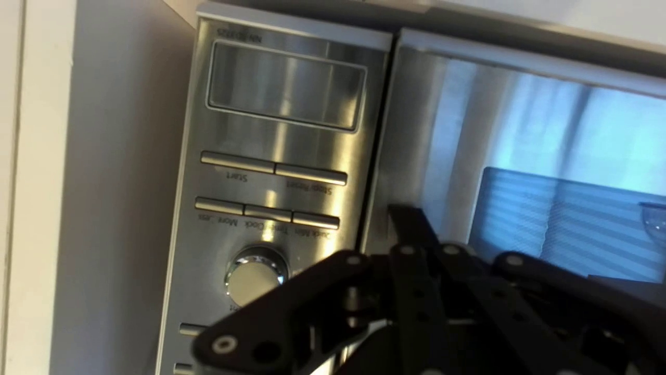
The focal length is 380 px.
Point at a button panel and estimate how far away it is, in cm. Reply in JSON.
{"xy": [276, 144], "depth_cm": 17.0}
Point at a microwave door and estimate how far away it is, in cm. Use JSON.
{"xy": [510, 141], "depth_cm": 17.5}
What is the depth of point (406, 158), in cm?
17.2
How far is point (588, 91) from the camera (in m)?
0.17
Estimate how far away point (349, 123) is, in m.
0.17
